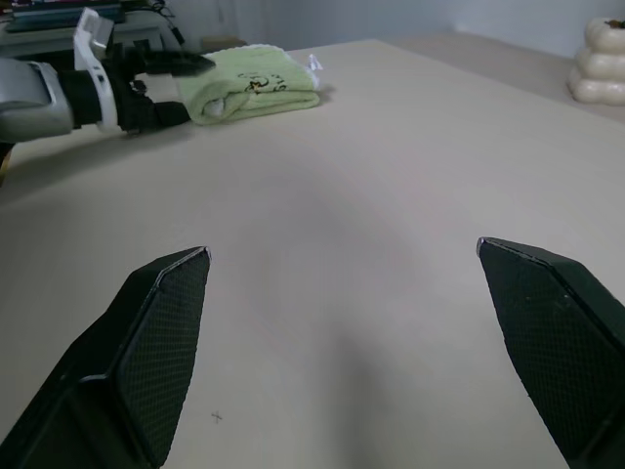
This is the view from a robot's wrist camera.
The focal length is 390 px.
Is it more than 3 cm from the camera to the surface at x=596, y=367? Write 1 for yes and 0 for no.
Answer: 1
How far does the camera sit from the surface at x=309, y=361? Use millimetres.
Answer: It's about 182 mm away.
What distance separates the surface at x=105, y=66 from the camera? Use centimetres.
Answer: Looks like 35.3 cm.
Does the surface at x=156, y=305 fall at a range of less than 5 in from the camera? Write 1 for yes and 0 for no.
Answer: 1
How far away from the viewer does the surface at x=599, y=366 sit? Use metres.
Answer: I'd estimate 0.061 m.
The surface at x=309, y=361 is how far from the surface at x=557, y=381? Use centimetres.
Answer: roughly 12.5 cm
